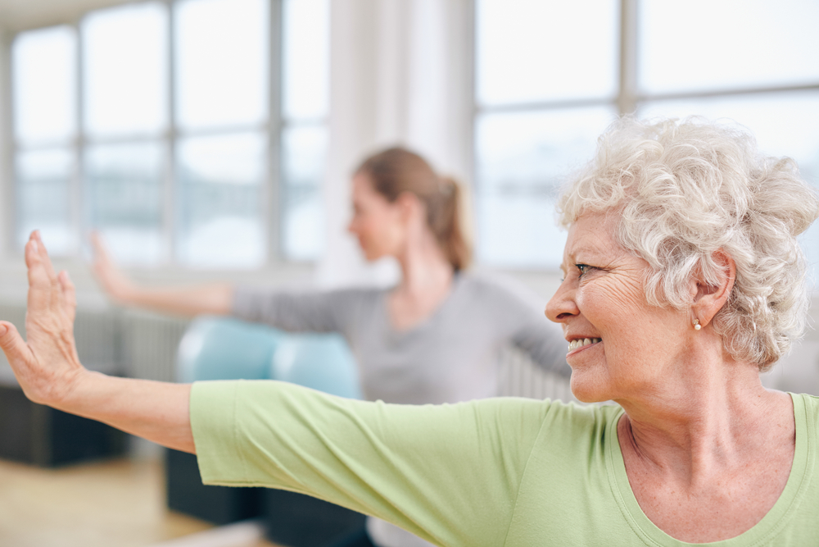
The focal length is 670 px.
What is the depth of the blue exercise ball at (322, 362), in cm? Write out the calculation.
Endpoints: (273, 354), (359, 376)
True size ~ 36.2 cm
Apparent size = sqrt((359 - 273)**2 + (376 - 354)**2) = 89 px
Depth = focal length * true size / apparent size = 670 * 36.2 / 89 = 272.5 cm
